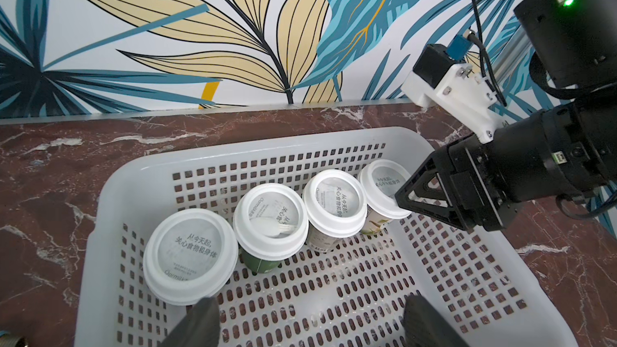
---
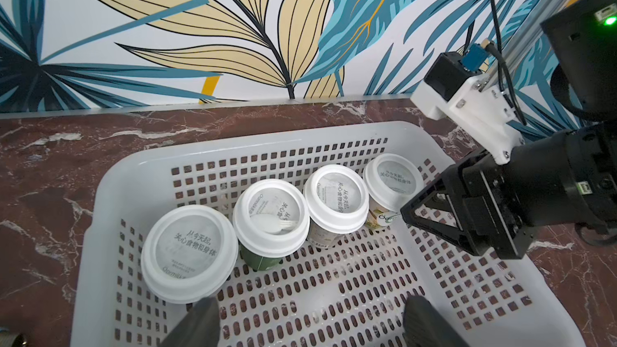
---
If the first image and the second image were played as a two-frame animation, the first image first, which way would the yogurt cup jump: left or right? right
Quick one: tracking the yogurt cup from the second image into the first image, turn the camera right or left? left
